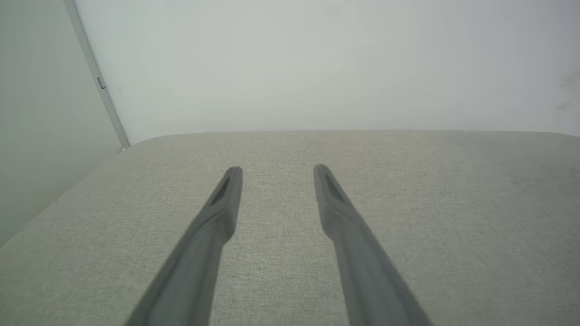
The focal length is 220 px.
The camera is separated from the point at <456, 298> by 7 inches.
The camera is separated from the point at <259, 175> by 13 inches.
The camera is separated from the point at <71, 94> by 22 inches.
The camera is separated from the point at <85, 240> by 10 inches.
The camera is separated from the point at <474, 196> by 11 inches.
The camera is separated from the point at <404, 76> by 24 inches.
